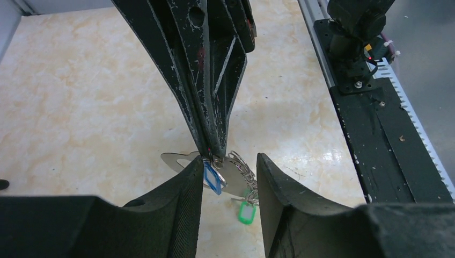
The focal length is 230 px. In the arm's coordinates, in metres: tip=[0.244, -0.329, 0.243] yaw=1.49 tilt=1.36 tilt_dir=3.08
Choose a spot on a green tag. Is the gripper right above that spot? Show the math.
Green tag: at (247, 213)
Where the gripper would land: (234, 170)
Gap right in the picture ~ 0.001 m
Gap up in the picture ~ -0.001 m
Picture right, in the arm's axes = (cos(yaw), sin(yaw)) = (cos(1.49), sin(1.49)) = (0.081, 0.997)
Picture up, in the arm's axes = (-sin(yaw), cos(yaw)) = (-0.997, 0.081)
Move = gap right * picture right + gap up * picture up = 0.001 * (0.081, 0.997) + (-0.001) * (-0.997, 0.081) = (0.001, 0.001) m
Goal = tip + move = (0.244, -0.329) + (0.001, 0.001) = (0.245, -0.328) m
Length of the move = sqrt(0.001**2 + 0.001**2) = 0.001 m
Lined up (within 0.02 m)? 0.001 < 0.02, so yes
